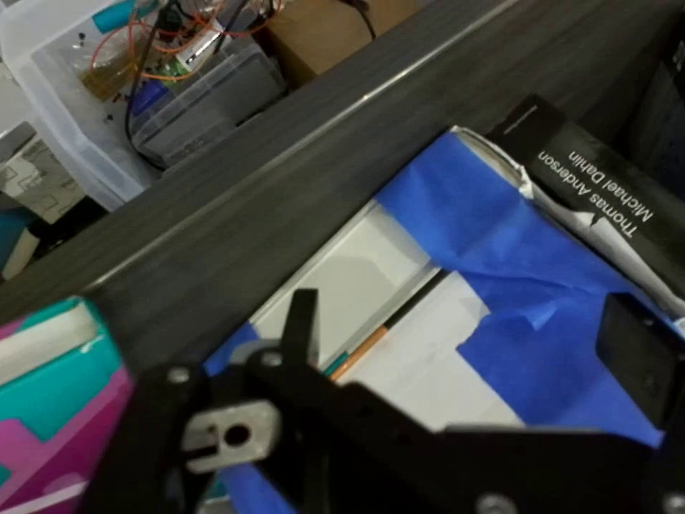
(1) distance from camera to the black book seen at [630, 207], in millimeters? A rough figure will do. Reply in plain English.
Solution: The black book seen at [630, 207] sits about 228 millimeters away.
(2) distance from camera to the spot at pixel [306, 128], in millimeters? A rough figure will do. Reply in plain English.
Solution: The spot at pixel [306, 128] sits about 195 millimeters away.
(3) distance from camera to the spot at pixel [199, 95], in millimeters? A rough figure will do. Reply in plain English.
Solution: The spot at pixel [199, 95] sits about 409 millimeters away.
